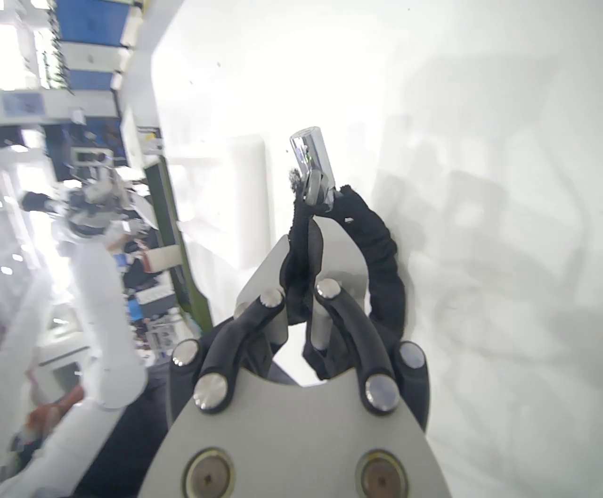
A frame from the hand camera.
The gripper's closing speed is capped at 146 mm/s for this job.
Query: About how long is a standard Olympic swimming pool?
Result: 50 metres
Query: What's the depth to the spot located at [313, 153] in millimeters?
Result: 128 mm or so.
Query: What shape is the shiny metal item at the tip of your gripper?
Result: It is a short, rounded cylinder-like shape.
Query: Estimate the distance that separates pixel [428, 288] and the spot located at [313, 153]. Measure in millimeters.
Result: Just about 128 mm.
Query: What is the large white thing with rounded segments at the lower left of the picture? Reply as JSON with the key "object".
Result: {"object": "robot arm"}
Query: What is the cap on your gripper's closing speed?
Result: 146 mm/s
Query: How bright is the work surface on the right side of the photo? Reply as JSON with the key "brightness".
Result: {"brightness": "very bright"}
